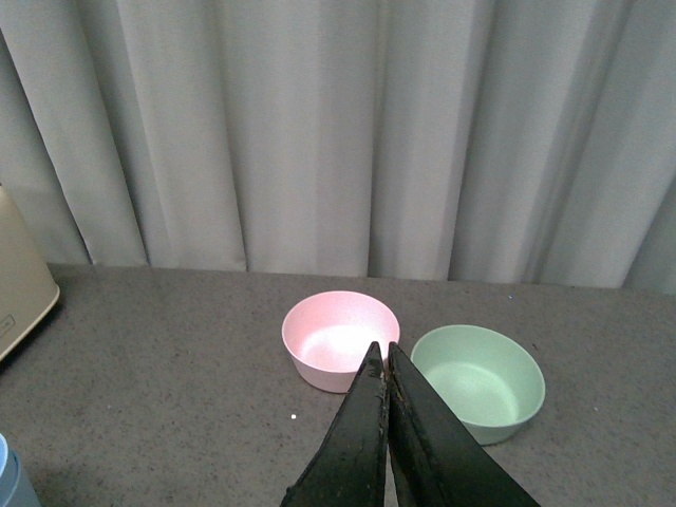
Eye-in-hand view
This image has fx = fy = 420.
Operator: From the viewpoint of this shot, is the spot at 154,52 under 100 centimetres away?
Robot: yes
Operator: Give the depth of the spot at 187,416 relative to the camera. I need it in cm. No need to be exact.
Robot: 39 centimetres
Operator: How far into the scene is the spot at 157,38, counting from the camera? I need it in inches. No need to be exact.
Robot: 16 inches
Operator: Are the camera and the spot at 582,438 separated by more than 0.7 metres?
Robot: no
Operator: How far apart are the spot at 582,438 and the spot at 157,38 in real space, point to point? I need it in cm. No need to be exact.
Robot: 55 centimetres
